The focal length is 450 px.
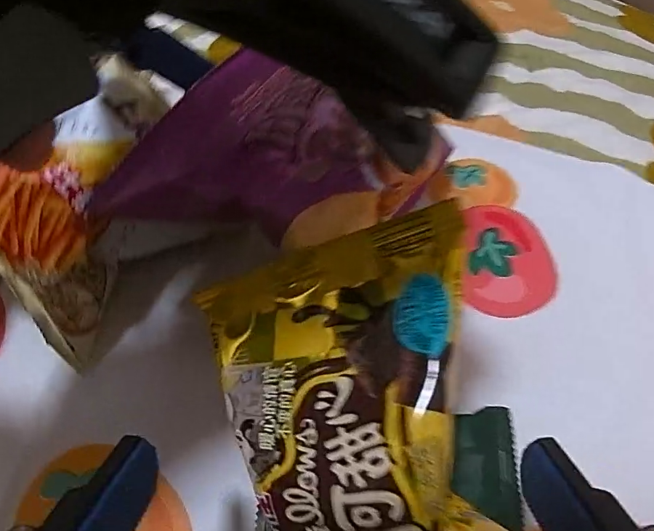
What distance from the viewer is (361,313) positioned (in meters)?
0.116

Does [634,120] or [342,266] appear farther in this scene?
[634,120]

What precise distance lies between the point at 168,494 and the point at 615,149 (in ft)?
1.988

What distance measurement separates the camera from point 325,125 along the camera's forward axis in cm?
14.0

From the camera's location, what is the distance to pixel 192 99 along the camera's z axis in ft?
0.512

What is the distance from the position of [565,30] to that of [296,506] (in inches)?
35.72

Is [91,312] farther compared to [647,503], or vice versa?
[91,312]

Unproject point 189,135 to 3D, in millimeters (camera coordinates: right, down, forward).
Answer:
(-48, -46, 146)

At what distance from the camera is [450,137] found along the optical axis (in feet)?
0.809

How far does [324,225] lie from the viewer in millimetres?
138

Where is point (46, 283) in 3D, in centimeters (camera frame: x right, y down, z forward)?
(-11.7, 0.4, 16.0)

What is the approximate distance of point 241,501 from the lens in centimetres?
14.8

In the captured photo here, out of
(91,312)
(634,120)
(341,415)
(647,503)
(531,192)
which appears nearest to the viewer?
(341,415)

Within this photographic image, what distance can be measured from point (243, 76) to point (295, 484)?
5.64 inches

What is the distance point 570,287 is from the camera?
0.184m

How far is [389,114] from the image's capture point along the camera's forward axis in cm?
11.2

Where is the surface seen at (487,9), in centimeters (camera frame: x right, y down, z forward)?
(30.3, -50.8, 72.3)

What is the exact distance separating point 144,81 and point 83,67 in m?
0.132

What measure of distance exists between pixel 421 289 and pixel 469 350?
2.97 inches

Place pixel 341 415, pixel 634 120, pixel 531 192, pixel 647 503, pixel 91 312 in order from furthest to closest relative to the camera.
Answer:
pixel 634 120, pixel 531 192, pixel 91 312, pixel 647 503, pixel 341 415

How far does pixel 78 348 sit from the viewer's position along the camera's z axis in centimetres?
17.7

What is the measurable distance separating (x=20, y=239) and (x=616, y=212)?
28.9 cm

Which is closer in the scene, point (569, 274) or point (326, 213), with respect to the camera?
point (326, 213)
